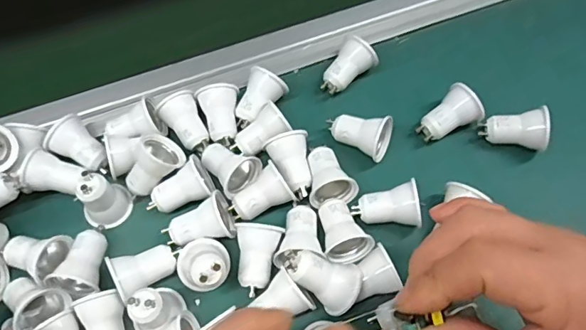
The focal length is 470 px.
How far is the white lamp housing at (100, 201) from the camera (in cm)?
32.8
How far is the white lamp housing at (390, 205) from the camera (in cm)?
32.3
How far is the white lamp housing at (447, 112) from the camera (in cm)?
35.7
